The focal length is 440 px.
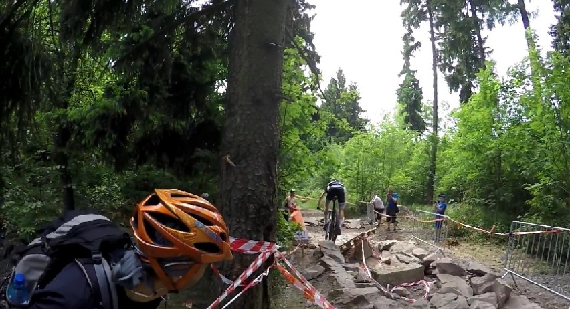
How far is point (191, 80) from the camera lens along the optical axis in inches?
241

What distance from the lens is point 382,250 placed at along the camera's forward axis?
1127cm

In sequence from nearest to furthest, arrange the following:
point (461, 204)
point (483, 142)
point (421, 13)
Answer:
point (483, 142) → point (461, 204) → point (421, 13)

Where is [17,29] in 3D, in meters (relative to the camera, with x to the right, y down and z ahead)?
(-2.11, -0.99, 3.48)

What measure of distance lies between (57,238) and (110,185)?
20.2 feet

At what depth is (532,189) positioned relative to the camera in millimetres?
12211

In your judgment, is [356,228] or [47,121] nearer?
[47,121]

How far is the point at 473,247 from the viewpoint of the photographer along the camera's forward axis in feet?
42.4

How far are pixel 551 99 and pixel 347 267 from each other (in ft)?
23.7

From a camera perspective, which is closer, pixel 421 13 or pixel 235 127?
pixel 235 127

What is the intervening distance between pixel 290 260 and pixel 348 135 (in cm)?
3251

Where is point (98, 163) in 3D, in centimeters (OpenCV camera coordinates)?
(-300, 15, 708)

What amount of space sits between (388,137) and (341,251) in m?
15.5

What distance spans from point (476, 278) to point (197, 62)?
239 inches

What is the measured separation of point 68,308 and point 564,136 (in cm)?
1241

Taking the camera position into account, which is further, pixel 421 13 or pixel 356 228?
pixel 421 13

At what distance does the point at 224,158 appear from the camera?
428 cm

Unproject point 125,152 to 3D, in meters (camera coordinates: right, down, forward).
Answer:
(-2.21, -0.02, 6.11)

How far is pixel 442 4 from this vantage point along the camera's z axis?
67.8ft

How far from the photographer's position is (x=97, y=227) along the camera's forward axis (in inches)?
68.7

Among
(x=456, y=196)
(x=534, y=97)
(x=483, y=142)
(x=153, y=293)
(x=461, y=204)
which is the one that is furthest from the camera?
(x=456, y=196)

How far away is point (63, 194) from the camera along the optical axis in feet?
23.7

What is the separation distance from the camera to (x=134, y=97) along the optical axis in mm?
5660
